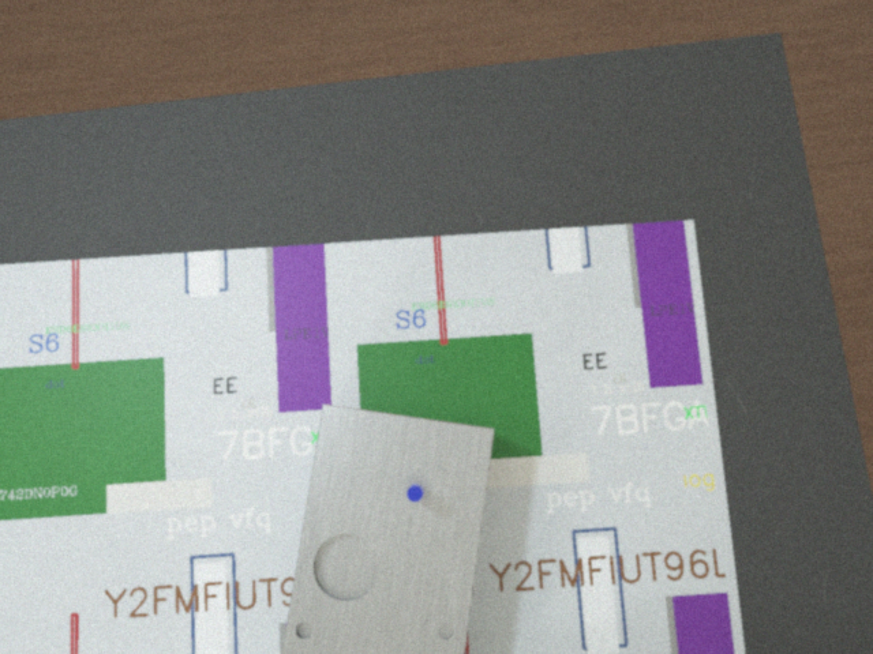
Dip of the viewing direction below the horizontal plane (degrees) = 81
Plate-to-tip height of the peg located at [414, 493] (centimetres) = 3.0
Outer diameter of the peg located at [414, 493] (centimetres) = 0.9
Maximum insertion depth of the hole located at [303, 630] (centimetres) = 0.6
